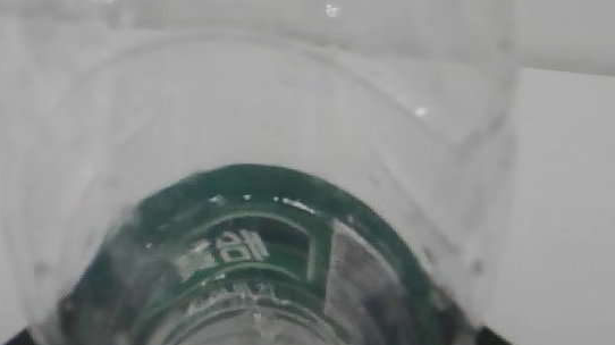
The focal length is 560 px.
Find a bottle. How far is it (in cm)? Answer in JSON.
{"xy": [250, 103], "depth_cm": 30.7}
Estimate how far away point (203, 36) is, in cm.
36.2
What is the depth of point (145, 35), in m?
0.355
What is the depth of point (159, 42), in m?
0.350
